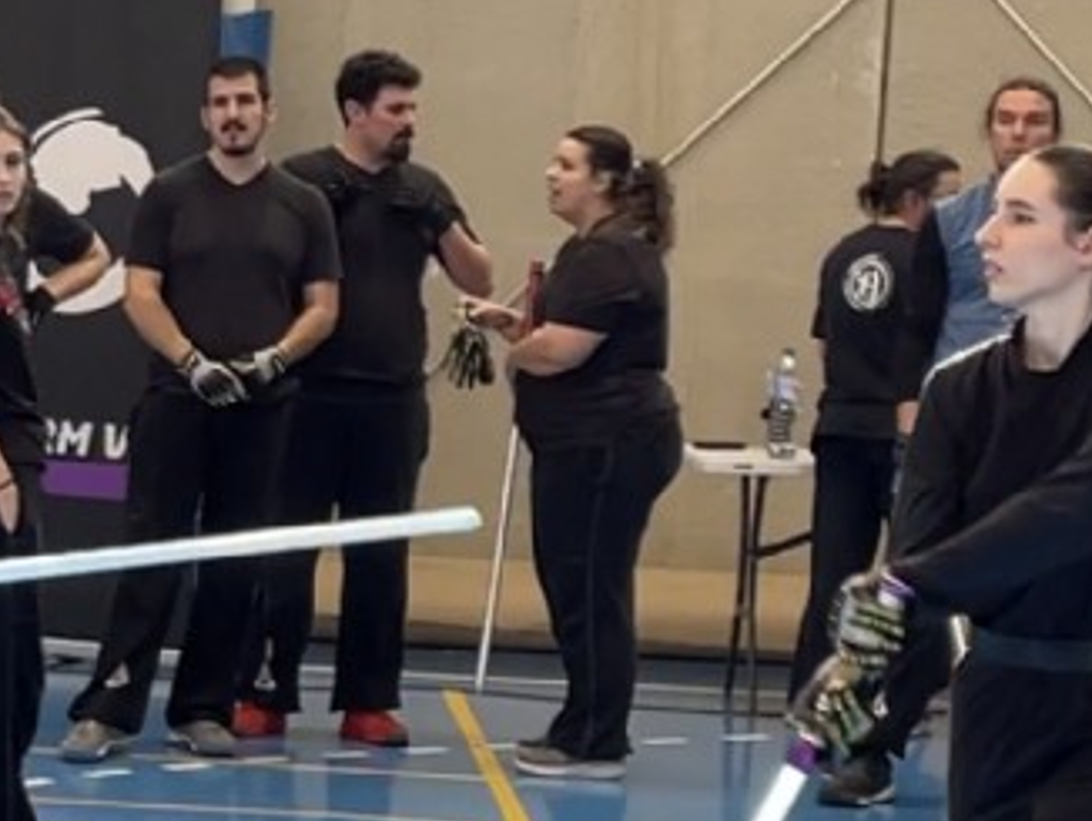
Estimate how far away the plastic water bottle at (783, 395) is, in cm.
1222.7
